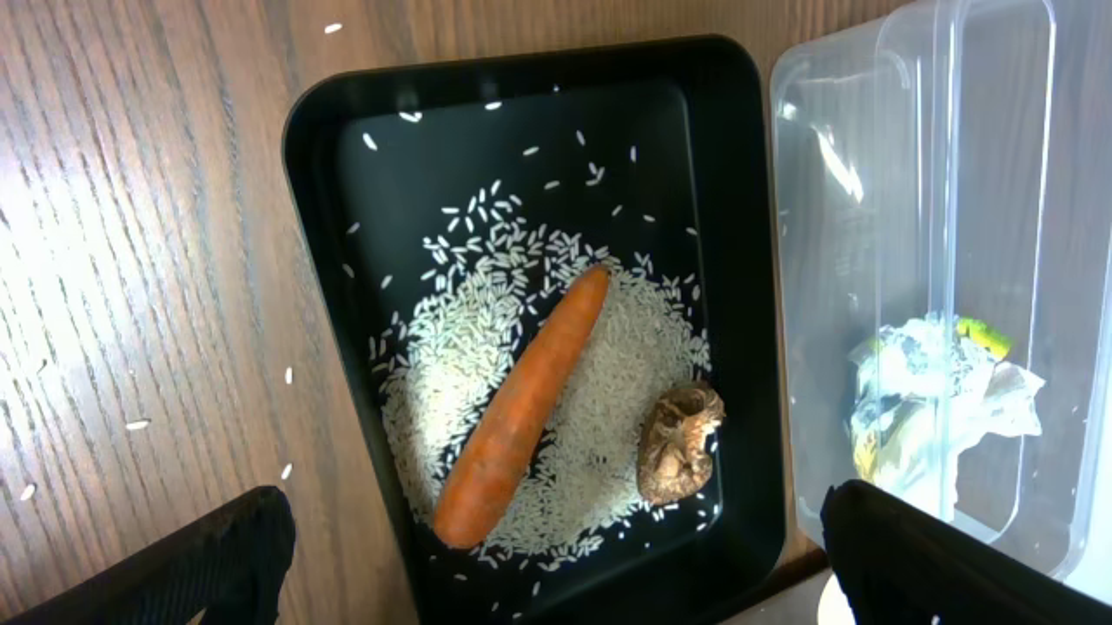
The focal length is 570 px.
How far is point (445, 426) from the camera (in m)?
0.244
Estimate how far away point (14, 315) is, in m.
0.182
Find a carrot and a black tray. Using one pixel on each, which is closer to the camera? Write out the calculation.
Carrot: pixel (489, 471), depth: about 23.1 cm
Black tray: pixel (662, 96), depth: about 25.8 cm
Compare the depths: 23.1 < 25.8
Closer to the camera: carrot
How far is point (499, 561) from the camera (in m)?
0.272
